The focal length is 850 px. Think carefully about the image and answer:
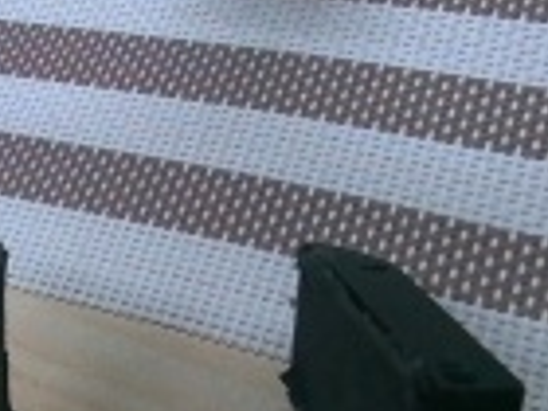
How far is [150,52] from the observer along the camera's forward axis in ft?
0.470

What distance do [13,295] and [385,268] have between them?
0.199 ft

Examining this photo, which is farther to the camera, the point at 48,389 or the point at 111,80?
the point at 111,80

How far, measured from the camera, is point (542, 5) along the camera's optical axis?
0.453 ft

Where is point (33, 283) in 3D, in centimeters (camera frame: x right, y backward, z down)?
(-3.6, -12.5, 1.2)

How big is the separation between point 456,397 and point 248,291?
53mm

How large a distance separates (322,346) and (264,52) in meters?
0.065

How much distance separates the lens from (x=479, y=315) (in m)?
0.117

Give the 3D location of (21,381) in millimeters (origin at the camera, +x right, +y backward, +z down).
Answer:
(-36, -118, 26)

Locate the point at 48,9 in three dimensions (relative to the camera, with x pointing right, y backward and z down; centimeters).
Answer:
(-4.0, -15.1, -3.5)

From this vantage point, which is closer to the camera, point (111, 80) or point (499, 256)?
point (499, 256)

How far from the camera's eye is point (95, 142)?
13.6 cm

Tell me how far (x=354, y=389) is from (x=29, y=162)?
0.248 ft

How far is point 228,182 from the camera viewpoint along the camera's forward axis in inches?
5.10

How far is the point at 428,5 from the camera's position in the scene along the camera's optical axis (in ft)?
0.461

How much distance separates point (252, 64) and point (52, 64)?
35 millimetres

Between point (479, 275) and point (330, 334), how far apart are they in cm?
3.9

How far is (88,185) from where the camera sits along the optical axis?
0.132 m

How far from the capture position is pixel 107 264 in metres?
0.125

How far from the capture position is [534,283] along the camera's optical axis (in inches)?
4.64
